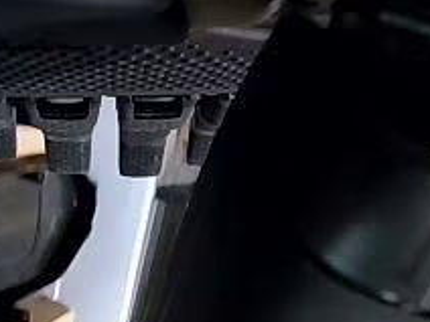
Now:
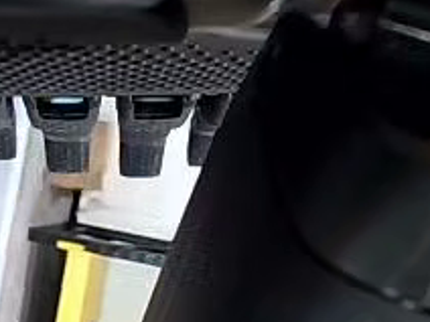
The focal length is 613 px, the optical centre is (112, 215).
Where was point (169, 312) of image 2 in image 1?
on the gripper
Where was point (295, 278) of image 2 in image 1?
on the gripper
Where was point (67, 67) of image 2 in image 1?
on the gripper
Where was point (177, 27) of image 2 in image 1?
on the gripper
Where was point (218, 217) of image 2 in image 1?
on the gripper
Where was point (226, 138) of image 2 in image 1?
on the gripper
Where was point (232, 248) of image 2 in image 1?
on the gripper
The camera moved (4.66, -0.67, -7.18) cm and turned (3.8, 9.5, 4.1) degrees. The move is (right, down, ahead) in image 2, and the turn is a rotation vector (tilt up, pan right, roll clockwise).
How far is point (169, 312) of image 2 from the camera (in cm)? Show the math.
In image 1: it moves with the camera, so can't triangulate
Estimated depth ≈ 7.8 cm
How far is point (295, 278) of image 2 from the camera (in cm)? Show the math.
In image 1: it moves with the camera, so can't triangulate
Estimated depth ≈ 6.0 cm
